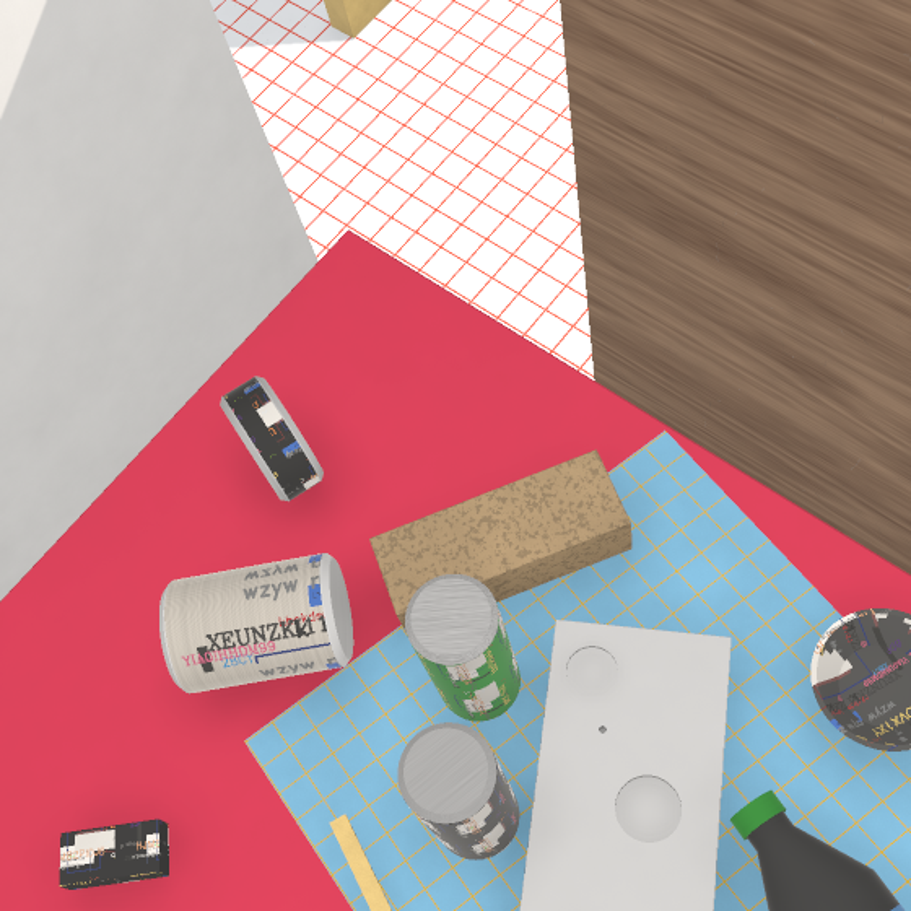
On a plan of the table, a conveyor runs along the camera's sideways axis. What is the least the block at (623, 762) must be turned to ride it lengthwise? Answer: 81°
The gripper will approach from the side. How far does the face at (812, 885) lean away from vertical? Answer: 63°
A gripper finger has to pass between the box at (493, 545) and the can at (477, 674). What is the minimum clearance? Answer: 2.0 centimeters
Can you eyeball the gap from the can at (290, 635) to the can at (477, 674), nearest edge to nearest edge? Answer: 5.5 centimeters
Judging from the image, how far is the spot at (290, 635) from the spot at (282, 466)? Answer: 11.8 centimeters
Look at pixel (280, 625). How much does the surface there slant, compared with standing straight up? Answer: 63°
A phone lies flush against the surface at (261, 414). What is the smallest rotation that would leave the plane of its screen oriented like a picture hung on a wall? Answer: 84°
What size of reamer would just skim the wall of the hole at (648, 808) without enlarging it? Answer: 3.9 centimeters
